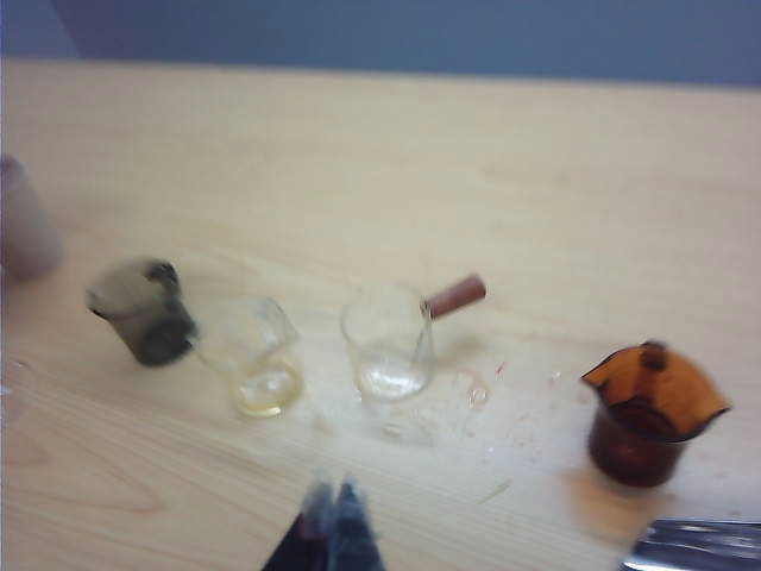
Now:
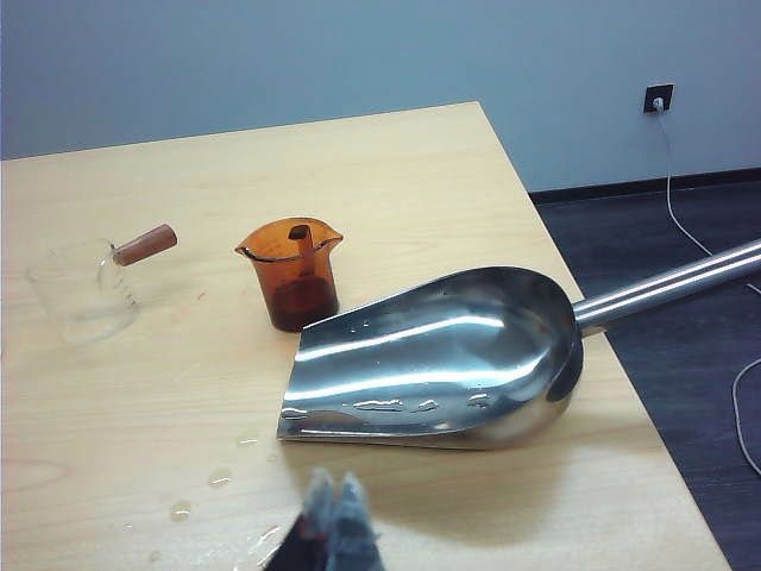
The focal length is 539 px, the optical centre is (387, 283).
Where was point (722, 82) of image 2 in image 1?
out of view
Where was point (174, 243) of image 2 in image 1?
[482, 296]
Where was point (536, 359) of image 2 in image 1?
out of view
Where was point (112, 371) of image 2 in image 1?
[413, 457]
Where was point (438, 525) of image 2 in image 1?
out of view
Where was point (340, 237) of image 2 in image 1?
[727, 406]
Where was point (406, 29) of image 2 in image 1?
out of view
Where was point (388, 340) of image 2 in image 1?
out of view
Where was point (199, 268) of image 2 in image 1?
[494, 320]
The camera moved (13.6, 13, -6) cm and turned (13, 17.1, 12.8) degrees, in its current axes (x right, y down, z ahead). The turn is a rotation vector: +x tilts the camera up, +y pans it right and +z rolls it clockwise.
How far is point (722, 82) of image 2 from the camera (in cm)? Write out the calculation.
In image 1: out of view, so can't triangulate
Depth ≈ 186.0 cm
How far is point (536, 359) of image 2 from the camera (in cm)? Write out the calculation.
In image 1: out of view, so can't triangulate
Depth ≈ 28.3 cm
